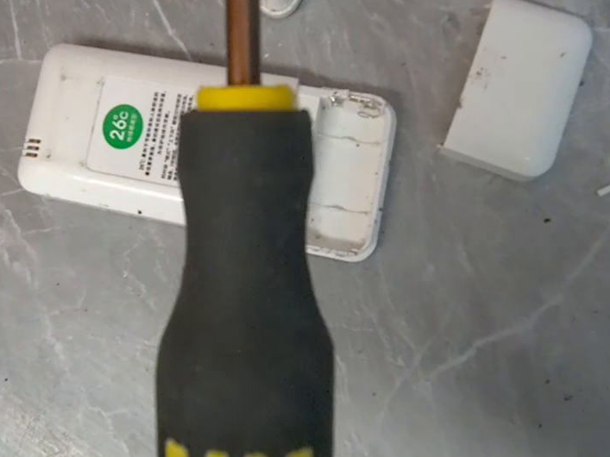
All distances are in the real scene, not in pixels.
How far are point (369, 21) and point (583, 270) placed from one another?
108 mm

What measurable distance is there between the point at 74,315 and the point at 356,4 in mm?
150

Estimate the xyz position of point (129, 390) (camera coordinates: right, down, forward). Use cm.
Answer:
(-6.4, 5.4, 20.6)

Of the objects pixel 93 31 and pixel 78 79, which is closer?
pixel 78 79

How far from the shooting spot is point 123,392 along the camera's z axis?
8.11 inches

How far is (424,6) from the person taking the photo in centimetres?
21.2

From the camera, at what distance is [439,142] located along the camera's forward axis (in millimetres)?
207

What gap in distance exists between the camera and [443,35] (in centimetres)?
21.1

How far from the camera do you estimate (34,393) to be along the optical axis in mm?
208

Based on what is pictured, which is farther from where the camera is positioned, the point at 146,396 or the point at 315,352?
the point at 146,396

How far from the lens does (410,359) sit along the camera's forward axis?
0.202 m

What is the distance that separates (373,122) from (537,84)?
53mm

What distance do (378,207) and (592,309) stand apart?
0.075 metres

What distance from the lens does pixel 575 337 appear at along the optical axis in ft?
0.654

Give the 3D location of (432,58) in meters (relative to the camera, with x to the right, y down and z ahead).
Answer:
(0.044, -0.058, 0.210)

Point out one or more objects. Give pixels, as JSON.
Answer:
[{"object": "black-and-yellow screwdriver", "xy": [242, 322]}]

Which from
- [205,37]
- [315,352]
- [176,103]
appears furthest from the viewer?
[205,37]

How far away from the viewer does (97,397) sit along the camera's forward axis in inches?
8.13
